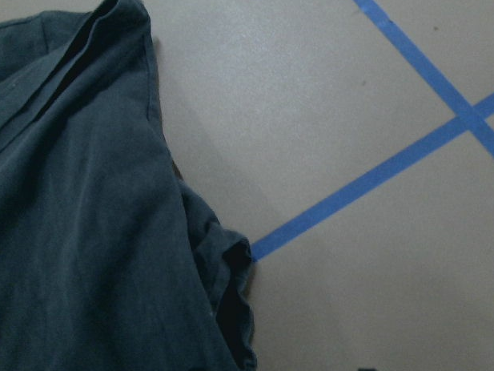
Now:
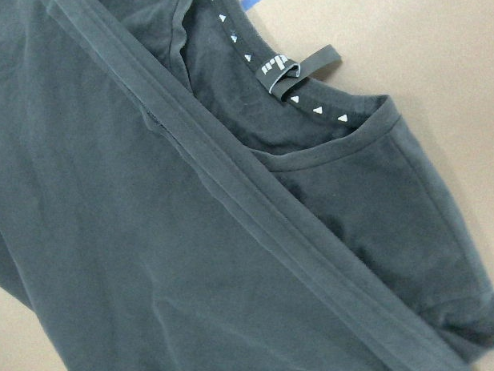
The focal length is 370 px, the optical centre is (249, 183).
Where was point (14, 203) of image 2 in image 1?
out of view
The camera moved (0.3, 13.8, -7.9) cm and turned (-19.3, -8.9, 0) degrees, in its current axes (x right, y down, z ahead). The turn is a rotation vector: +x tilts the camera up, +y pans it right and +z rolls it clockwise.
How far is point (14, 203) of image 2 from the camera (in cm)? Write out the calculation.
Match in image 1: out of view, so can't triangulate
Estimated depth ≈ 36.7 cm
